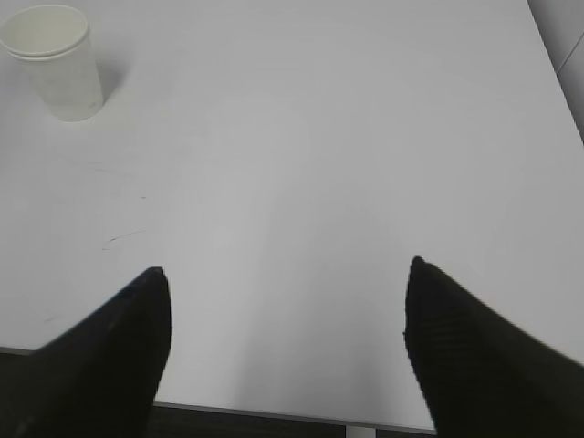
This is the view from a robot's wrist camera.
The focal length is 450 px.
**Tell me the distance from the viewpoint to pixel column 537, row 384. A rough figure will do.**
3 in.

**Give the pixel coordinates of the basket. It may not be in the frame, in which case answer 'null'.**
null

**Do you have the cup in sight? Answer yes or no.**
Yes.

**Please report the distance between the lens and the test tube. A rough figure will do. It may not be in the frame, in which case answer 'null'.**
null

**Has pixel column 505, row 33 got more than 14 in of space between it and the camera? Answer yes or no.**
Yes.

